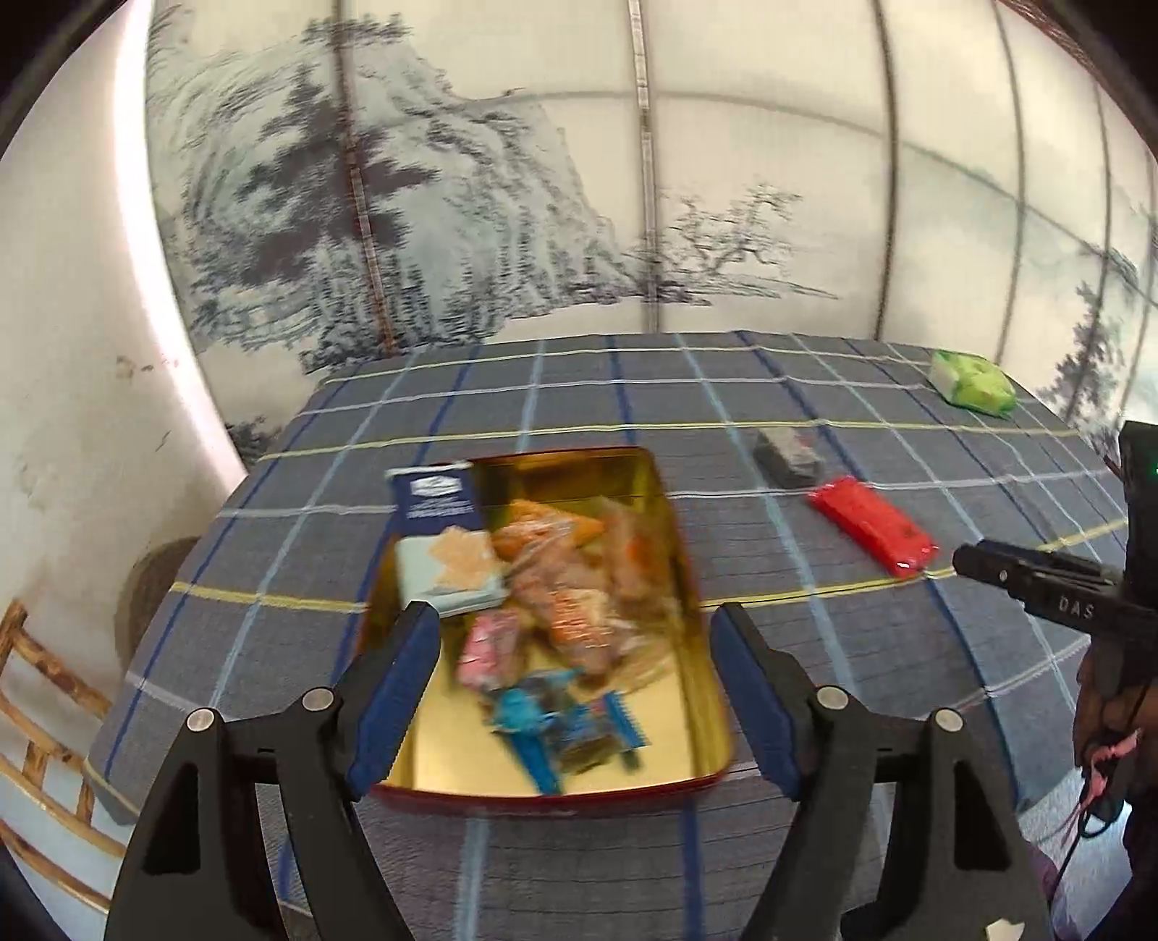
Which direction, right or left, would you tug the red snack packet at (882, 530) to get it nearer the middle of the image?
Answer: left
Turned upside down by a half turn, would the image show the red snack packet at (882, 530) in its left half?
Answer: yes
